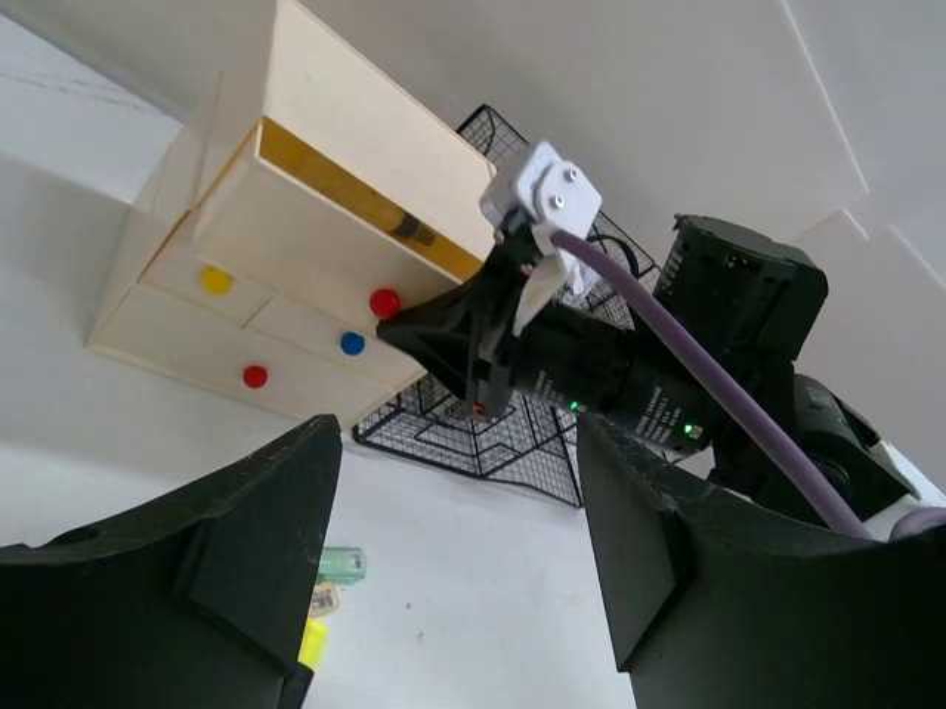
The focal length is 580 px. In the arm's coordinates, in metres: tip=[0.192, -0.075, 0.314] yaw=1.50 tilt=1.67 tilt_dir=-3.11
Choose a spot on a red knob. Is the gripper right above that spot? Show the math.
Red knob: pixel (386, 303)
Spot straight below the gripper: (35, 707)
Gap right in the image ≈ 0.039 m
Gap up in the image ≈ 0.193 m
Image right, in the arm's axes = (cos(yaw), sin(yaw)) = (cos(1.50), sin(1.50)) = (0.071, 0.997)
Image up, in the arm's axes = (-sin(yaw), cos(yaw)) = (-0.997, 0.071)
Move = gap right * image right + gap up * image up = 0.039 * (0.071, 0.997) + 0.193 * (-0.997, 0.071) = (-0.190, 0.053) m
New position = tip + move = (0.192, -0.075) + (-0.190, 0.053) = (0.002, -0.022) m
Distance to move = sqrt((-0.190)^2 + 0.053^2) = 0.197 m
Lined up (within 0.02 m)? 0.197 >= 0.02, so no
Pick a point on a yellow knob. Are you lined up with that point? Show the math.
Yellow knob: pixel (212, 284)
Spot straight below the gripper: (35, 707)
Gap right in the image ≈ -0.043 m (as if seen from straight overhead; perspective puts the point's pixel right of the landing spot)
Gap up in the image ≈ 0.219 m
Image right, in the arm's axes = (cos(yaw), sin(yaw)) = (cos(1.50), sin(1.50)) = (0.071, 0.997)
Image up, in the arm's axes = (-sin(yaw), cos(yaw)) = (-0.997, 0.071)
Move = gap right * image right + gap up * image up = -0.043 * (0.071, 0.997) + 0.219 * (-0.997, 0.071) = (-0.221, -0.027) m
New position = tip + move = (0.192, -0.075) + (-0.221, -0.027) = (-0.029, -0.102) m
Distance to move = sqrt((-0.221)^2 + (-0.027)^2) = 0.223 m
Lined up (within 0.02 m)? 0.223 >= 0.02, so no
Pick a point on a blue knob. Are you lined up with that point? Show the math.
Blue knob: pixel (349, 346)
Spot straight below the gripper: (35, 707)
Gap right in the image ≈ 0.064 m
Gap up in the image ≈ 0.239 m
Image right, in the arm's axes = (cos(yaw), sin(yaw)) = (cos(1.50), sin(1.50)) = (0.071, 0.997)
Image up, in the arm's axes = (-sin(yaw), cos(yaw)) = (-0.997, 0.071)
Move = gap right * image right + gap up * image up = 0.064 * (0.071, 0.997) + 0.239 * (-0.997, 0.071) = (-0.234, 0.081) m
New position = tip + move = (0.192, -0.075) + (-0.234, 0.081) = (-0.042, 0.006) m
Distance to move = sqrt((-0.234)^2 + 0.081^2) = 0.248 m
Lined up (within 0.02 m)? 0.248 >= 0.02, so no
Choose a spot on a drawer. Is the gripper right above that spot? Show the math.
Drawer: pixel (284, 318)
Spot straight below the gripper: (35, 707)
Gap right in the image ≈ 0.012 m
Gap up in the image ≈ 0.235 m
Image right, in the arm's axes = (cos(yaw), sin(yaw)) = (cos(1.50), sin(1.50)) = (0.071, 0.997)
Image up, in the arm's axes = (-sin(yaw), cos(yaw)) = (-0.997, 0.071)
Move = gap right * image right + gap up * image up = 0.012 * (0.071, 0.997) + 0.235 * (-0.997, 0.071) = (-0.233, 0.029) m
New position = tip + move = (0.192, -0.075) + (-0.233, 0.029) = (-0.041, -0.046) m
Distance to move = sqrt((-0.233)^2 + 0.029^2) = 0.235 m
Lined up (within 0.02 m)? 0.235 >= 0.02, so no
